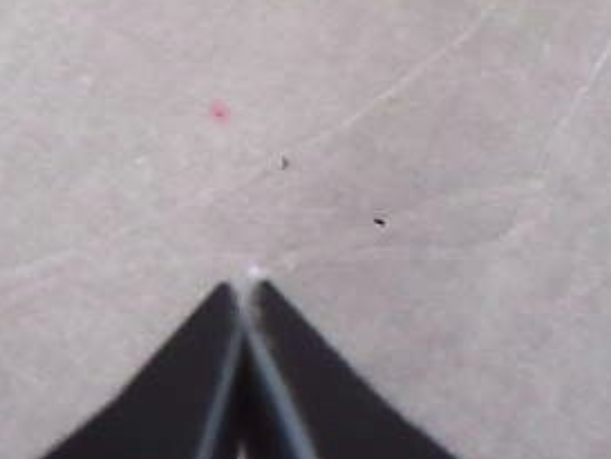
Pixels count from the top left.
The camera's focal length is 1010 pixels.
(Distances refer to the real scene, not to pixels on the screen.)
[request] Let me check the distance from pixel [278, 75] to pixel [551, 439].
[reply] 20.7 cm.
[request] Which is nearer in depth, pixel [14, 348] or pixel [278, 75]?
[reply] Pixel [14, 348].
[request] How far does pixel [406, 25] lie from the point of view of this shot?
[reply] 50.3 cm.
